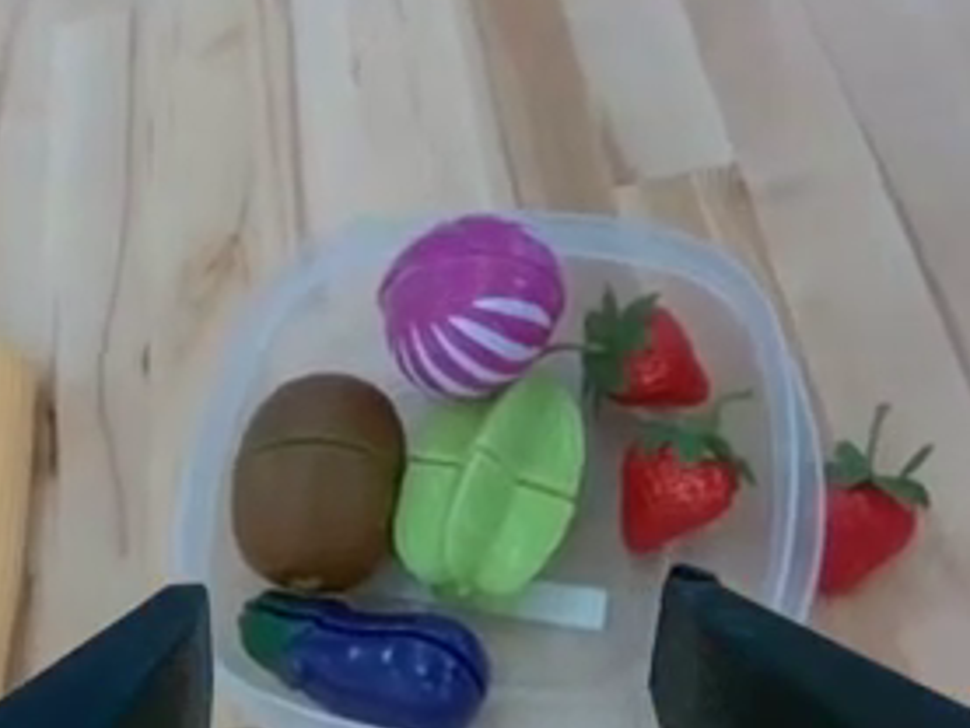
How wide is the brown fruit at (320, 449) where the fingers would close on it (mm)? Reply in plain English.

The physical width of the brown fruit at (320, 449) comes out to 47mm.

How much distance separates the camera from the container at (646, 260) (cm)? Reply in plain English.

From the viewpoint of this photo, the container at (646, 260) is 33.8cm away.

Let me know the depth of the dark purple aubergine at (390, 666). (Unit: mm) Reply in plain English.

Relative to the camera, the dark purple aubergine at (390, 666) sits at a depth of 302mm.

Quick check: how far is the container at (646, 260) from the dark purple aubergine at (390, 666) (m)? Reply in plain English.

The Euclidean distance from the container at (646, 260) to the dark purple aubergine at (390, 666) measures 0.143m.

